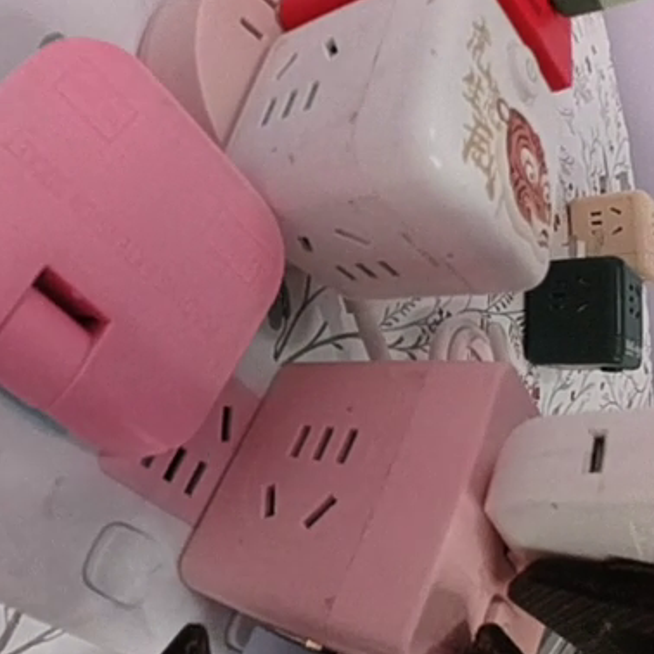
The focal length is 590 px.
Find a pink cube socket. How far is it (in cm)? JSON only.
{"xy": [362, 500], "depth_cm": 10.2}
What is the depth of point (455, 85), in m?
0.09
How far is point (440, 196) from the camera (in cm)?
9.7
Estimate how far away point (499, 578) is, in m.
0.10
